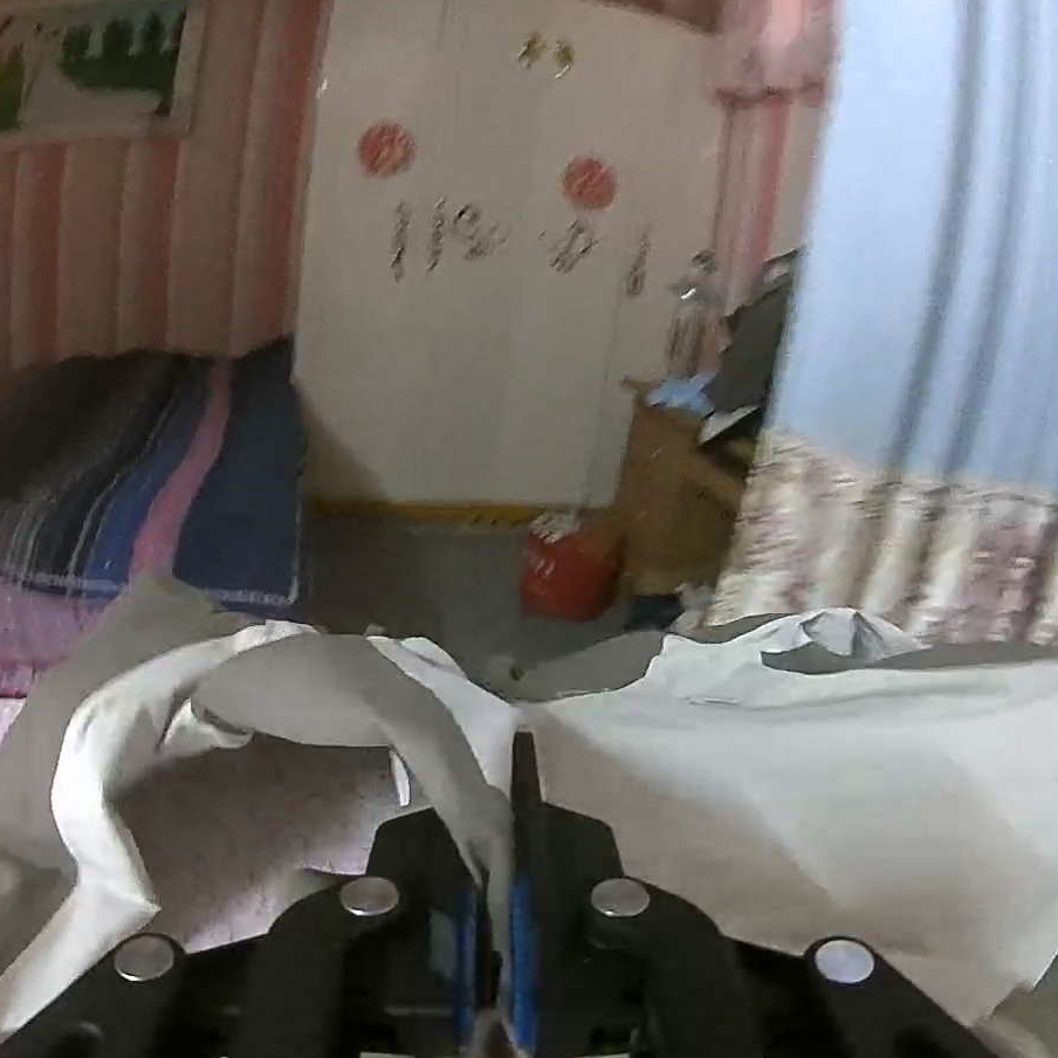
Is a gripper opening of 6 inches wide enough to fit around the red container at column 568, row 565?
no
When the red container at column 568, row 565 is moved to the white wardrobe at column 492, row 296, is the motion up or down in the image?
up
